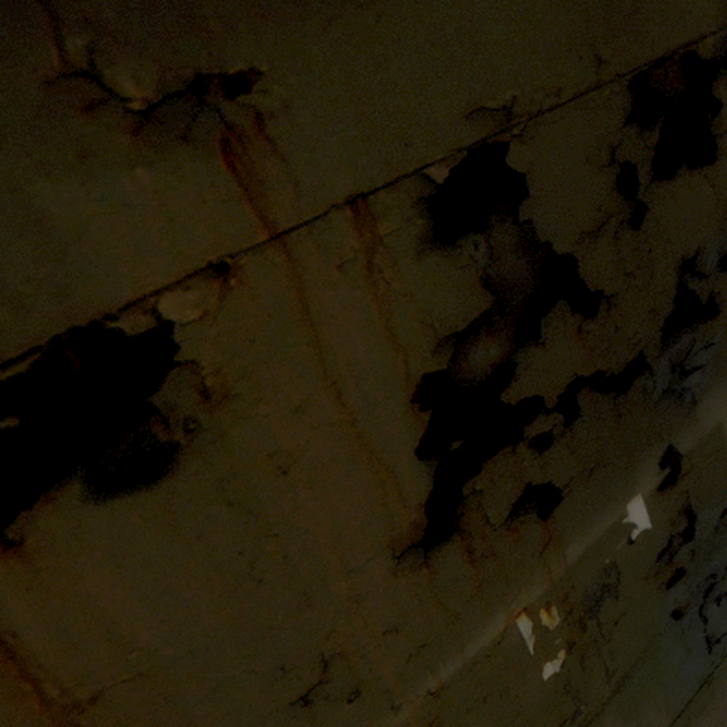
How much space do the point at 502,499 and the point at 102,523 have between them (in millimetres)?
690

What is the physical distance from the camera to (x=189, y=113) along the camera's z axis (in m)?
0.77

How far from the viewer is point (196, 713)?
3.15ft

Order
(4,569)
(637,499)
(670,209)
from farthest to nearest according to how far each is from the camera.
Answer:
(637,499) > (670,209) > (4,569)

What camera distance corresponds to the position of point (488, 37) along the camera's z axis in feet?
3.05

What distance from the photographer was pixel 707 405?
140cm

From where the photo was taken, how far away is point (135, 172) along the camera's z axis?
0.76 metres

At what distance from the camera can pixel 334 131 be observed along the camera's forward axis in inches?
33.7

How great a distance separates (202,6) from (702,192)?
1098 mm

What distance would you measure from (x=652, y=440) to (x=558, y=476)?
0.99 ft

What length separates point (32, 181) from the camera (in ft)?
2.37

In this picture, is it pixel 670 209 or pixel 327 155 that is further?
pixel 670 209

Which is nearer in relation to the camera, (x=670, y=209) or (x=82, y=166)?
(x=82, y=166)

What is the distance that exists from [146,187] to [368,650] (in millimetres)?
836

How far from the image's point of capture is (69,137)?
28.6 inches

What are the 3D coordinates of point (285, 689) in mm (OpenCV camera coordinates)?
(-117, 521, 1021)

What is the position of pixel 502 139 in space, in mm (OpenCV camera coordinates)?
(247, -394, 983)

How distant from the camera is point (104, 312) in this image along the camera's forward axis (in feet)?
2.58

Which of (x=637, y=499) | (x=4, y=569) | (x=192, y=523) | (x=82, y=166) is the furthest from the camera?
(x=637, y=499)

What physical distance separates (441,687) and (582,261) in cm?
87

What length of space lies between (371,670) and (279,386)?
0.56 meters

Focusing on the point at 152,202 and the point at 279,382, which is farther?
the point at 279,382

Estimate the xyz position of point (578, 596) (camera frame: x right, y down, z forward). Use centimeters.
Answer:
(49, 52, 131)
